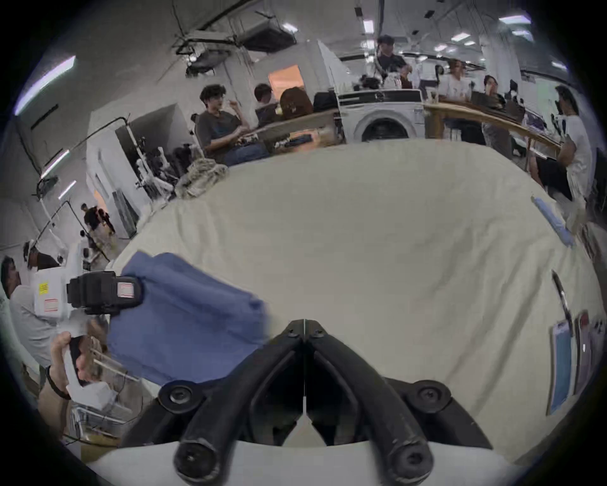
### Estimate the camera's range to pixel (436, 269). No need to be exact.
219 millimetres

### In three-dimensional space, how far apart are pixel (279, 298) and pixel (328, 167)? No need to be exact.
512 millimetres

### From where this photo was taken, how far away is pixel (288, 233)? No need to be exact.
373 millimetres

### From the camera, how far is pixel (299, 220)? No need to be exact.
400 millimetres

